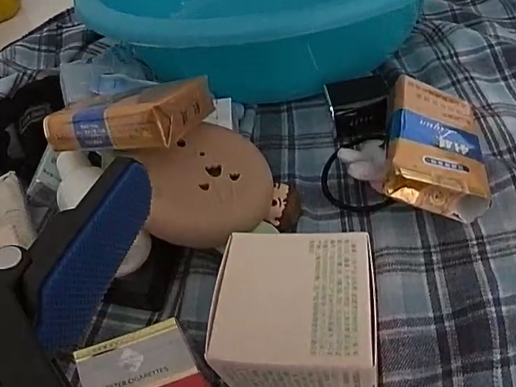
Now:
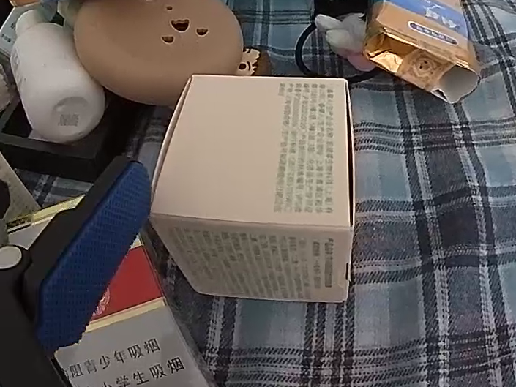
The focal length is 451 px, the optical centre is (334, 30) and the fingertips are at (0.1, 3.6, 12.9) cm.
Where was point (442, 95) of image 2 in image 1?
[458, 217]
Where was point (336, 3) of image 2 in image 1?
[356, 126]
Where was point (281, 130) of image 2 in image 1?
[313, 285]
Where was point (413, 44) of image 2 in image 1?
[427, 181]
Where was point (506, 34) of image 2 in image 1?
out of view
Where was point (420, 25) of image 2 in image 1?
[434, 157]
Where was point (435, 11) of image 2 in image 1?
[448, 138]
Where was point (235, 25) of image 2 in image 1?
[264, 165]
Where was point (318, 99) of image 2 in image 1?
[343, 253]
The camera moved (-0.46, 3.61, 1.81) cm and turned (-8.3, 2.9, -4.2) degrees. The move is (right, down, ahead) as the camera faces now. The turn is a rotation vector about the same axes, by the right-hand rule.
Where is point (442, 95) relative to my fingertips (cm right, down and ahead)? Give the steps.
Match in image 1: (458, 217)
Lens distortion: too large to triangulate
Depth ≈ 19.9 cm
Right of the camera = (x − centre x) × depth ÷ focal length = (442 − 334) × 19.9 ÷ 451 = 4.8 cm
Down from the camera = (y − centre y) × depth ÷ focal length = (95 − 30) × 19.9 ÷ 451 = 2.9 cm
Offset = (right, down, depth) − fingertips = (4.8, 2.9, 19.9) − (0.1, 3.6, 12.9) = (4.7, -0.7, 7.0) cm
Between the fingers? no
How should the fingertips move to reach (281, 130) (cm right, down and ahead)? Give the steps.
Match in image 1: (313, 285)
Lens distortion: too large to triangulate
Depth ≈ 12.6 cm
Right of the camera = (x − centre x) × depth ÷ focal length = (281 − 334) × 12.6 ÷ 451 = -1.5 cm
Down from the camera = (y − centre y) × depth ÷ focal length = (130 − 30) × 12.6 ÷ 451 = 2.8 cm
Offset = (right, down, depth) − fingertips = (-1.5, 2.8, 12.6) − (0.1, 3.6, 12.9) = (-1.6, -0.8, -0.3) cm
Between the fingers? yes
